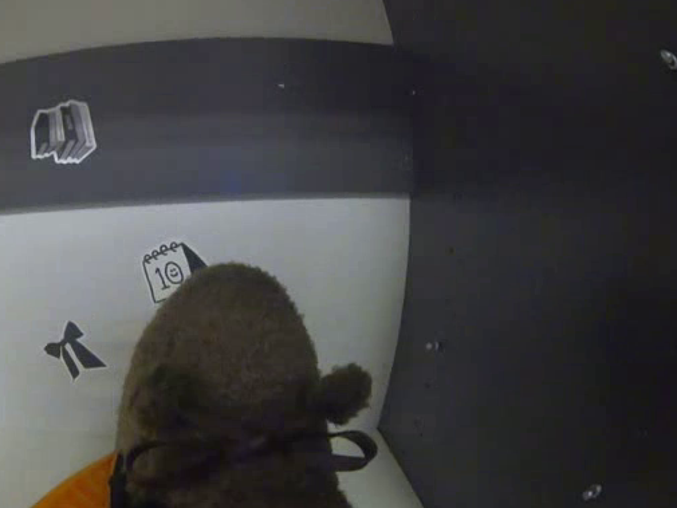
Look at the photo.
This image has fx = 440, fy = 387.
Estimate the camera's range to pixel x=162, y=287. In centimeters, please. Tell me briefly.

26.4 cm or so.

Depth estimate for pixel x=292, y=220, please. In centimeters, please. Tell me briefly.

Roughly 28.5 cm.

What distance separates pixel x=440, y=441 from the camera? In centimeters, please. Tell me briefly.

Estimated at 24.7 cm.

Distance of pixel x=307, y=237 from the lens? In centimeters, please. Tell me briefly.

Around 29.0 cm.

